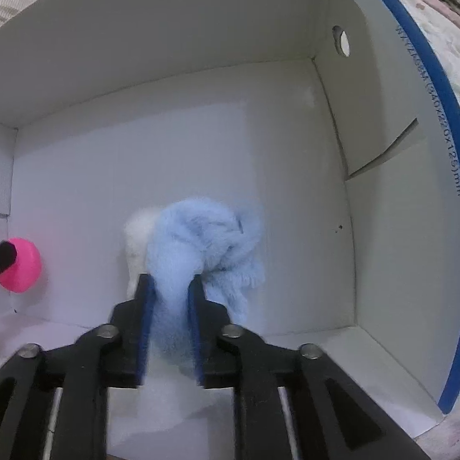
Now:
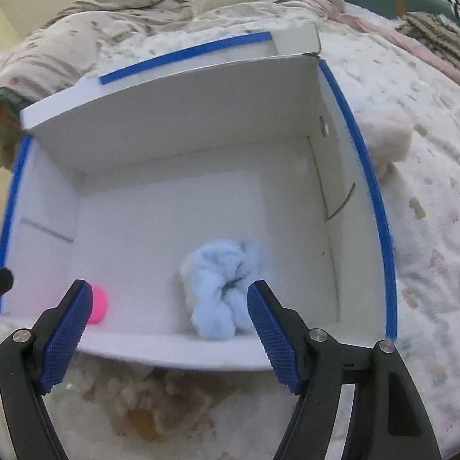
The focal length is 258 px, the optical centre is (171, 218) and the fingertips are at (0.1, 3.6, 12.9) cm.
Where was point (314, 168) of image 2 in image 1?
[325, 101]
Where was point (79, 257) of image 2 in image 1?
[15, 231]
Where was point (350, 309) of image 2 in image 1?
[374, 310]
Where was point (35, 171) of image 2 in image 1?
out of view
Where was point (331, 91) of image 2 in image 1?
out of view
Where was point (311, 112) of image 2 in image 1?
[318, 22]
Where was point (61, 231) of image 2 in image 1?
out of view
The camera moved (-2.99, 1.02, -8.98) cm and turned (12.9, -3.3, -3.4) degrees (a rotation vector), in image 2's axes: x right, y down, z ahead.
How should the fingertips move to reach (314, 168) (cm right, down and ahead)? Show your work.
In image 1: (325, 101)
Lens distortion: too large to triangulate
Depth by eye: about 25.8 cm
Right of the camera: about 16.3 cm
Down from the camera: about -5.7 cm
Offset = (right, down, depth) - fingertips = (16.3, -5.7, 25.8) - (0.1, 3.6, 12.9) = (16.2, -9.3, 12.9) cm
Would the fingertips close on that exact spot? no
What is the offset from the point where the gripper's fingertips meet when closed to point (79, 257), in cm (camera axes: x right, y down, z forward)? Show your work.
In image 1: (15, 231)
Lens distortion: too large to triangulate
Depth by eye: about 33.1 cm
Right of the camera: about -12.6 cm
Down from the camera: about 5.4 cm
Offset = (right, down, depth) - fingertips = (-12.6, 5.4, 33.1) - (0.1, 3.6, 12.9) = (-12.7, 1.8, 20.2) cm
Would the fingertips close on that exact spot? no
